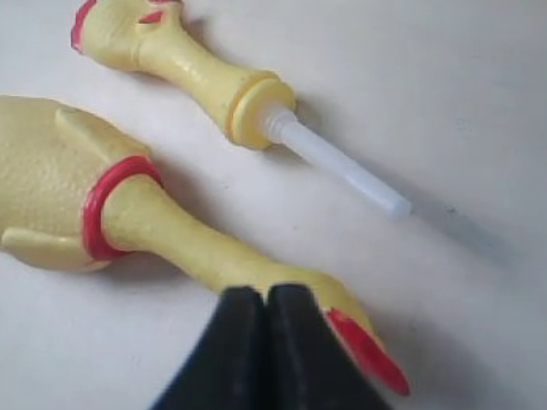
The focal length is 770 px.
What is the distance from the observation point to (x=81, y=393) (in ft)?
1.340

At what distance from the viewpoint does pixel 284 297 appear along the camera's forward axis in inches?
4.41

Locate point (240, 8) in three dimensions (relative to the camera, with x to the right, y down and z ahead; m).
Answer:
(-0.019, -0.111, 0.433)

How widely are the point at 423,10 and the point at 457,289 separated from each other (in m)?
0.139

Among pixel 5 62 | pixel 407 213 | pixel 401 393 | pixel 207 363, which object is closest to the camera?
pixel 207 363

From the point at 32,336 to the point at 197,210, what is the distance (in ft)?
0.386

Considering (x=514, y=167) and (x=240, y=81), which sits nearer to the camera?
(x=514, y=167)

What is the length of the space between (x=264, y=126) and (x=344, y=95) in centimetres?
4.5

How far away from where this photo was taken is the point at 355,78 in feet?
1.272

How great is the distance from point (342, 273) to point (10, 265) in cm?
20.6

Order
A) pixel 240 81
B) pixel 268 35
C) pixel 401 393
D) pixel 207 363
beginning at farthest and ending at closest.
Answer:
pixel 268 35
pixel 240 81
pixel 401 393
pixel 207 363

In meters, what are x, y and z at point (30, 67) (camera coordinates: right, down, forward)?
(-0.157, -0.089, 0.495)

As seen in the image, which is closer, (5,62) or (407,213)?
(407,213)

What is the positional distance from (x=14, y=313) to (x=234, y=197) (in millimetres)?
147

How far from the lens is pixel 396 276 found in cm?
35.1

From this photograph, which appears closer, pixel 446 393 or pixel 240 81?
pixel 446 393

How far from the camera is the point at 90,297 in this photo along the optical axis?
1.387 feet

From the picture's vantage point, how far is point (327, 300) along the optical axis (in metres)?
0.306

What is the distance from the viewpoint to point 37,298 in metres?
0.439

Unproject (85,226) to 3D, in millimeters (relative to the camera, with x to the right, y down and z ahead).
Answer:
(-88, 10, 368)

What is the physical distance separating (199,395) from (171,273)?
1.052 ft

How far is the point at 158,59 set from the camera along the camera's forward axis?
16.35 inches

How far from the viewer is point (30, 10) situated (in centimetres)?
51.2
